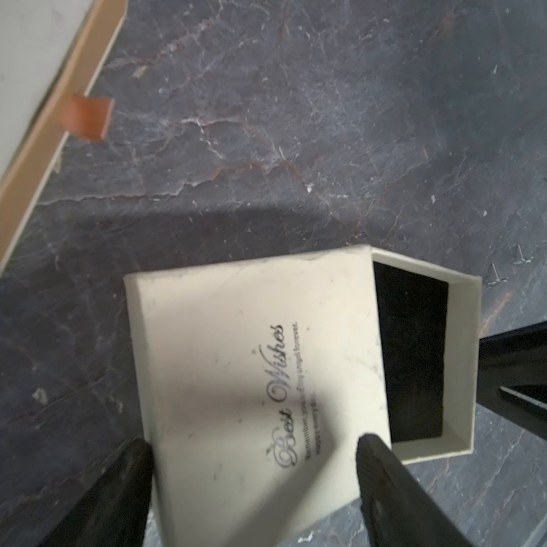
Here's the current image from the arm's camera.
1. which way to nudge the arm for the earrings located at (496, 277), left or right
From what I can see, right.
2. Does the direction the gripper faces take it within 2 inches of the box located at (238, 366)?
Yes.
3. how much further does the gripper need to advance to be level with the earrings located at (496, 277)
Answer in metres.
0.13 metres ahead.
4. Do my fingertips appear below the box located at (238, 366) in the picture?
Yes.
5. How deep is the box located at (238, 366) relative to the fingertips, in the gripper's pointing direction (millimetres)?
Estimated 6 millimetres.
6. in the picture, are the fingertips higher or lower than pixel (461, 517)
The fingertips are higher in the picture.
